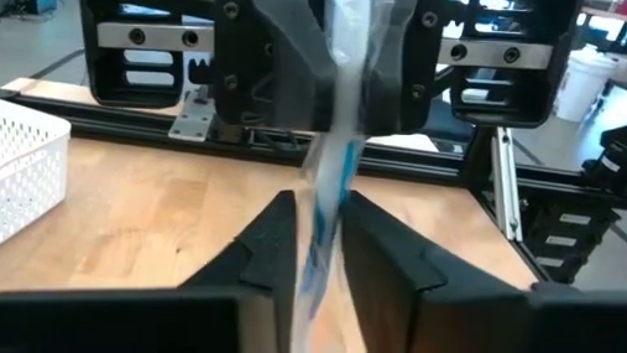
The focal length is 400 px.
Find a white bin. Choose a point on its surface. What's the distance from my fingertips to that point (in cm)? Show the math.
Where the fingertips would meet: pixel (316, 204), depth ≈ 11.0 cm
White bin: pixel (590, 66), depth ≈ 338.4 cm
Forward = object depth − fingertip depth = 338.4 − 11.0 = 327.4 cm
Right of the fingertips ≈ 264.9 cm
Down from the fingertips ≈ -59.7 cm
Distance = √(forward² + right² + down²) = √(327.4² + 264.9² + (-59.7)²) = 425.4 cm
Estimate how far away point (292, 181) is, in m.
0.53
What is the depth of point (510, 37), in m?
0.16
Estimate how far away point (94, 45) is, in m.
0.15
